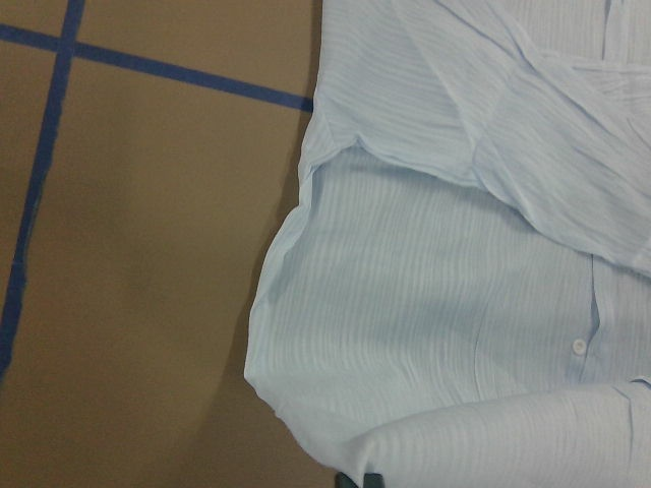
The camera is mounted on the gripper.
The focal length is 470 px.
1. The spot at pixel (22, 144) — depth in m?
0.286
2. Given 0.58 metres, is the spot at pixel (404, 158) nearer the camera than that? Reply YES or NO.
YES.
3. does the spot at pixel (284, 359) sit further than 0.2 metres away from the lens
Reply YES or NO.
YES.
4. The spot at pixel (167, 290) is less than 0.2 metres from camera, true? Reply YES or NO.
NO.
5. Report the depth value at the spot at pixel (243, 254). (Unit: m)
0.315
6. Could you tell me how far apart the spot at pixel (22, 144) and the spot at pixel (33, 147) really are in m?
0.006
